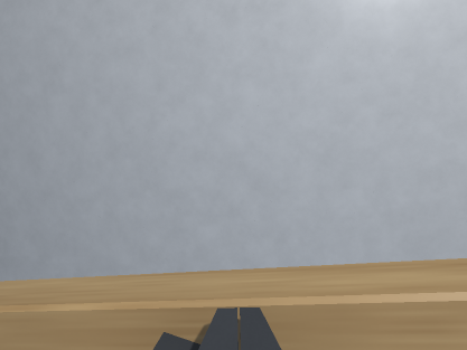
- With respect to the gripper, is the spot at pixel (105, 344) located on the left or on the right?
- left
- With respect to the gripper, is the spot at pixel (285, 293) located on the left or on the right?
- right
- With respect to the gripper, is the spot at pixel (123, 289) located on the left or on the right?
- left
